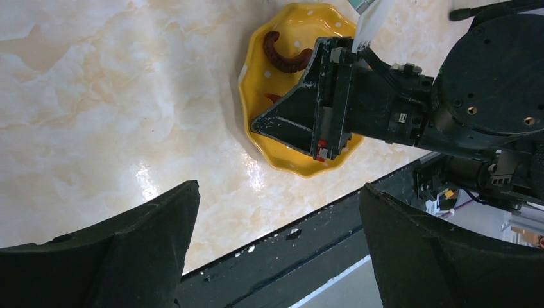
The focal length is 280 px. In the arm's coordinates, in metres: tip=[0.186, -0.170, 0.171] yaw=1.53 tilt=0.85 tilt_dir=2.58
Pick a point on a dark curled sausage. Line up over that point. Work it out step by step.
Dark curled sausage: at (288, 65)
Going straight down, the gripper lands at: (198, 151)
Error right in the image ≈ 0.092 m
Error up in the image ≈ 0.090 m
Image right, in the arm's axes = (cos(yaw), sin(yaw)) = (cos(1.53), sin(1.53)) = (0.041, 0.999)
Image up, in the arm's axes = (-sin(yaw), cos(yaw)) = (-0.999, 0.041)
Move = error right · image right + error up · image up = 0.092 · (0.041, 0.999) + 0.090 · (-0.999, 0.041) = (-0.086, 0.096) m
Goal = tip + move = (0.186, -0.170) + (-0.086, 0.096) = (0.100, -0.074) m
Distance to move = √((-0.086)² + 0.096²) = 0.129 m
Already lined up (within 0.02 m)? 0.129 ≥ 0.02, so no
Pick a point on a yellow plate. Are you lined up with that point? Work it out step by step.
Yellow plate: at (305, 22)
Going straight down, the gripper lands at: (198, 151)
Error right in the image ≈ 0.122 m
Error up in the image ≈ 0.142 m
Image right, in the arm's axes = (cos(yaw), sin(yaw)) = (cos(1.53), sin(1.53)) = (0.041, 0.999)
Image up, in the arm's axes = (-sin(yaw), cos(yaw)) = (-0.999, 0.041)
Move = error right · image right + error up · image up = 0.122 · (0.041, 0.999) + 0.142 · (-0.999, 0.041) = (-0.137, 0.128) m
Goal = tip + move = (0.186, -0.170) + (-0.137, 0.128) = (0.049, -0.042) m
Distance to move = √((-0.137)² + 0.128²) = 0.187 m
Lined up (within 0.02 m)? 0.187 ≥ 0.02, so no
